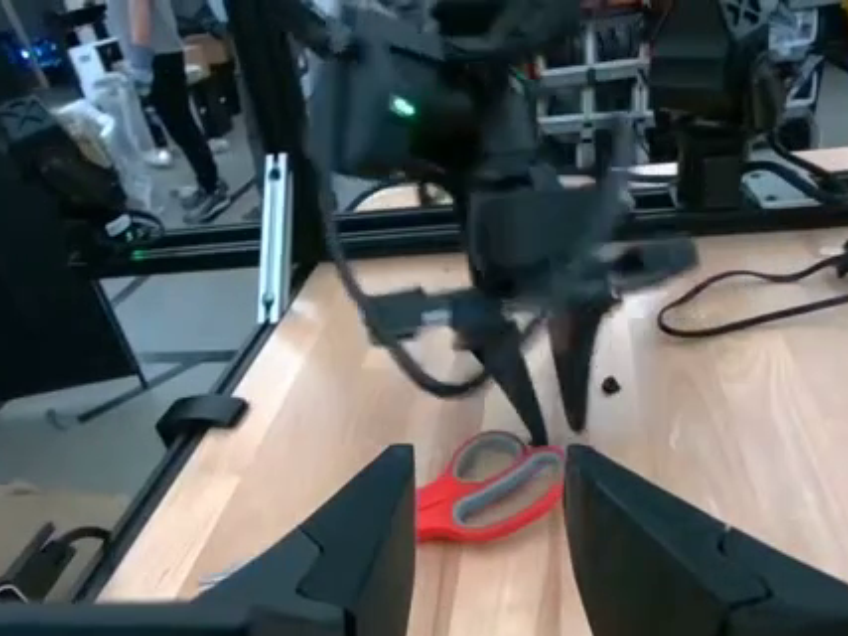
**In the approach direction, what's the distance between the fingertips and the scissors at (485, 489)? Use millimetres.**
194

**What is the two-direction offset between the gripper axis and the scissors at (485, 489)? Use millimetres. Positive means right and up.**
21, -125

